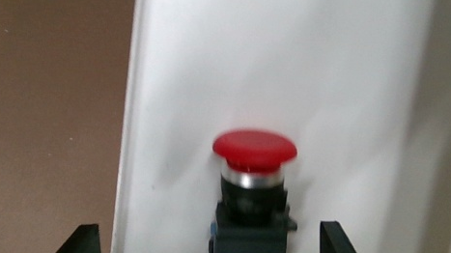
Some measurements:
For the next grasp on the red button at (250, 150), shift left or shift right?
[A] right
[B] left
A
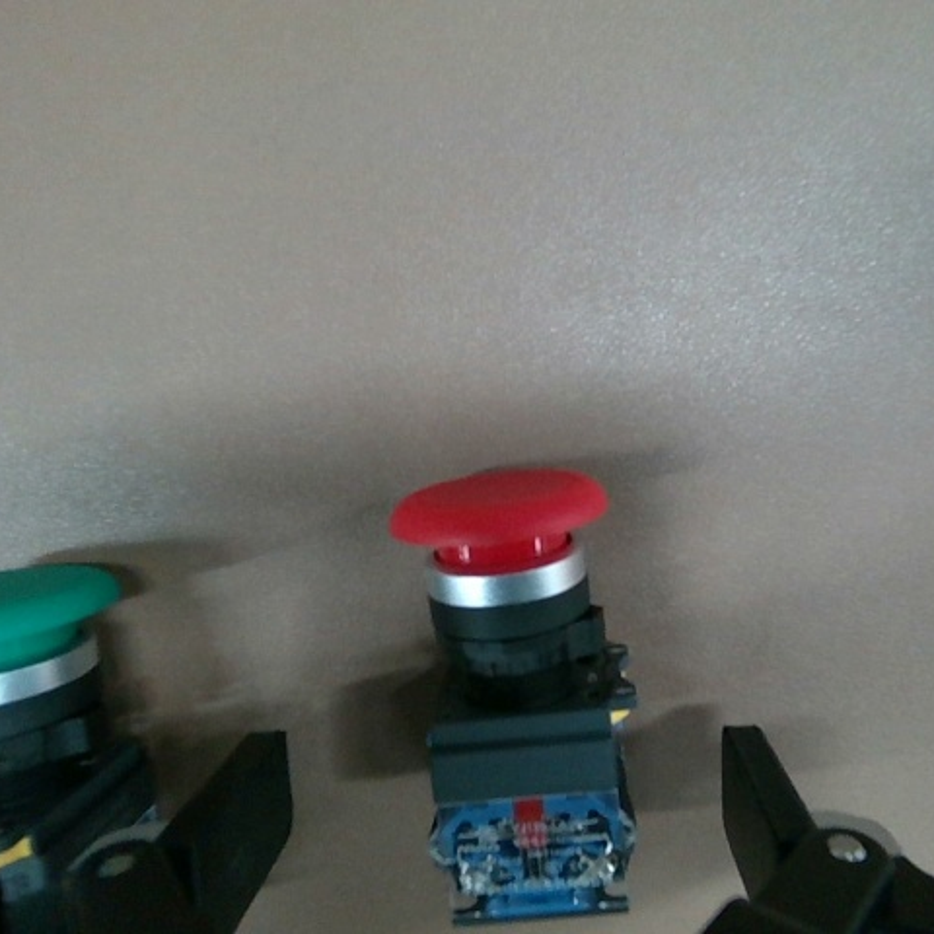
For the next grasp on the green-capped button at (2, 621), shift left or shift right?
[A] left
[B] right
A
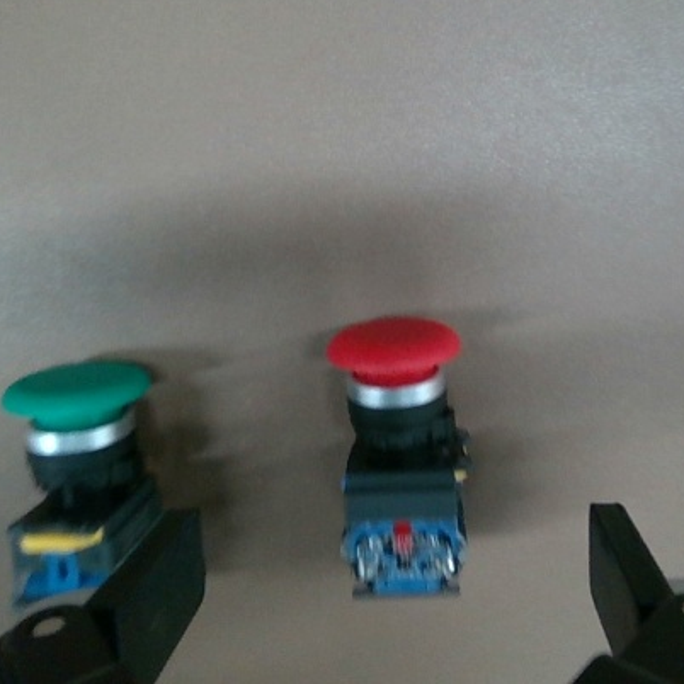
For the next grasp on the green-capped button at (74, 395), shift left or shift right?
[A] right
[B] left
B
